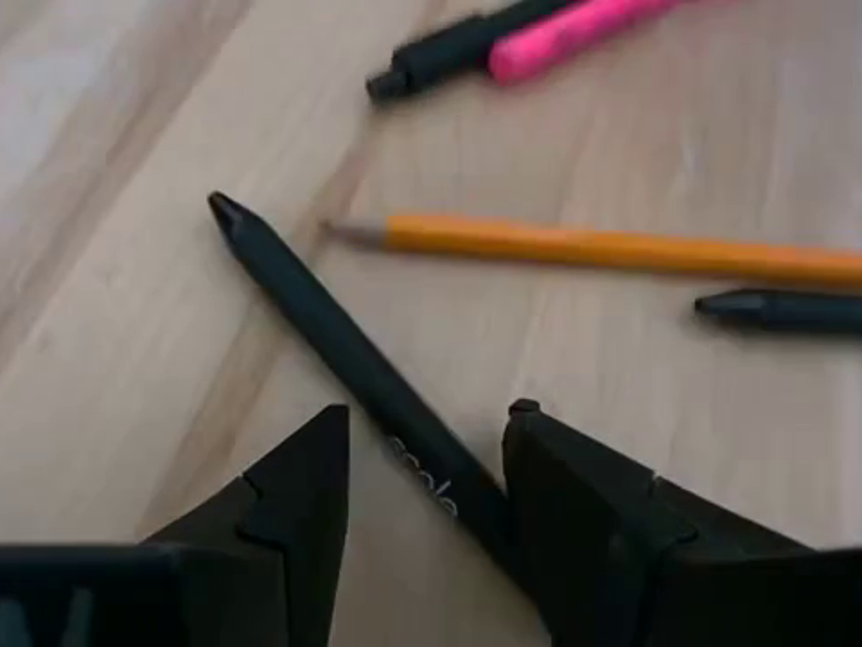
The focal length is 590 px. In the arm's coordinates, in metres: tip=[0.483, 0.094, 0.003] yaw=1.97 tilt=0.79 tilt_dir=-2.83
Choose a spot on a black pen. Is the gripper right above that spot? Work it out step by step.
Black pen: at (329, 351)
Spot straight below the gripper: (422, 427)
Gap right in the image ≈ -0.018 m
Gap up in the image ≈ 0.015 m
Image right, in the arm's axes = (cos(yaw), sin(yaw)) = (cos(1.97), sin(1.97)) = (-0.389, 0.921)
Image up, in the arm's axes = (-sin(yaw), cos(yaw)) = (-0.921, -0.389)
Move = gap right × image right + gap up × image up = -0.018 × (-0.389, 0.921) + 0.015 × (-0.921, -0.389) = (-0.007, -0.022) m
Goal = tip + move = (0.483, 0.094) + (-0.007, -0.022) = (0.476, 0.072) m
Length of the move = √((-0.007)² + (-0.022)²) = 0.023 m
Lined up (within 0.02 m)? 0.023 ≥ 0.02, so no
